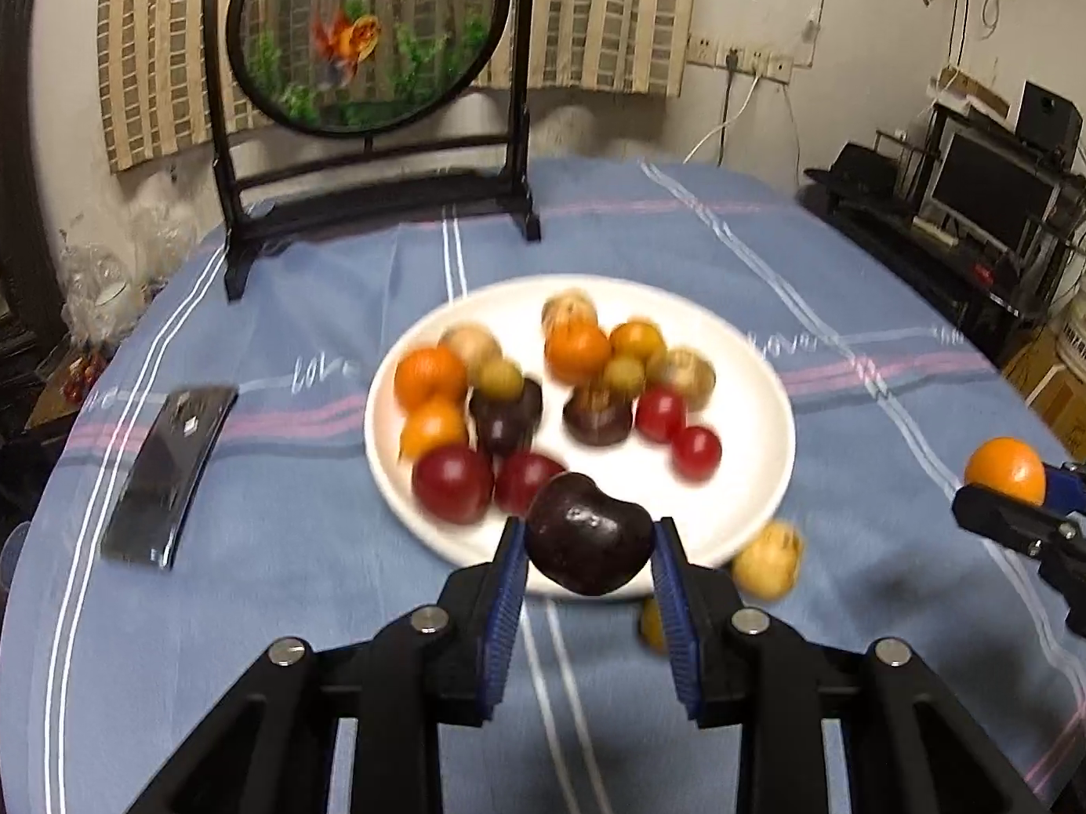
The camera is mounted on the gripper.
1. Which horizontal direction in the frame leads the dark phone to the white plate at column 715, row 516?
right
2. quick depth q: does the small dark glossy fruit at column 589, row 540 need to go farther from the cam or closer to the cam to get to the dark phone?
farther
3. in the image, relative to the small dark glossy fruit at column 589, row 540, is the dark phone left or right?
left
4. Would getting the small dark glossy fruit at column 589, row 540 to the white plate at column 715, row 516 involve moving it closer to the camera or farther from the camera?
farther
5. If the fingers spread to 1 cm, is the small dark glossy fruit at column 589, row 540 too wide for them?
yes
